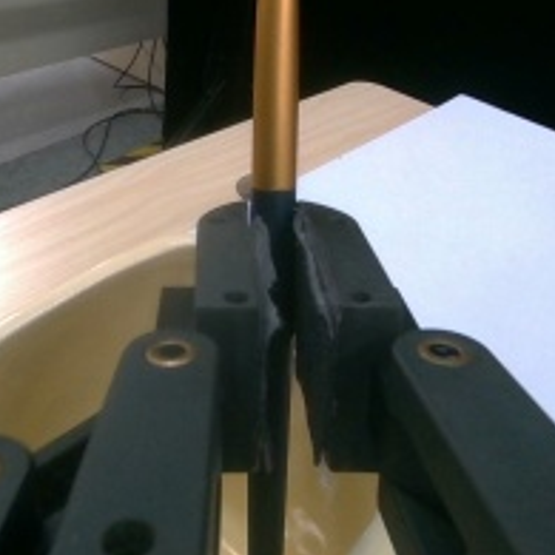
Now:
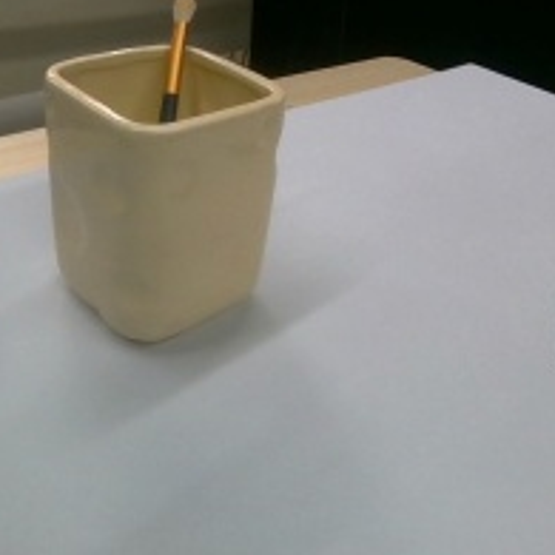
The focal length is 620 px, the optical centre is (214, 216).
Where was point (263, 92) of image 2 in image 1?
hidden
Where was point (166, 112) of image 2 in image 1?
hidden
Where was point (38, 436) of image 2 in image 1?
out of view
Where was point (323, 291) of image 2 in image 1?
out of view
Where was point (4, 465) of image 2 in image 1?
out of view
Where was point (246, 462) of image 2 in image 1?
out of view
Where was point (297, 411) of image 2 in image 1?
out of view
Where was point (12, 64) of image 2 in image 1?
out of view
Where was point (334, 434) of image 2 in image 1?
out of view
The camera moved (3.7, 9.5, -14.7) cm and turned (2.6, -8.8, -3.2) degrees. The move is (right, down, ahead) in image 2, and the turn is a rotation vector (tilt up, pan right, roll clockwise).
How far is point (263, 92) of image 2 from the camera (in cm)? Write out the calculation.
Match in image 1: hidden, so can't triangulate
Estimated depth ≈ 26.4 cm
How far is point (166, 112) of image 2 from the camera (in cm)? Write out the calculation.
Match in image 1: hidden, so can't triangulate
Estimated depth ≈ 29.0 cm
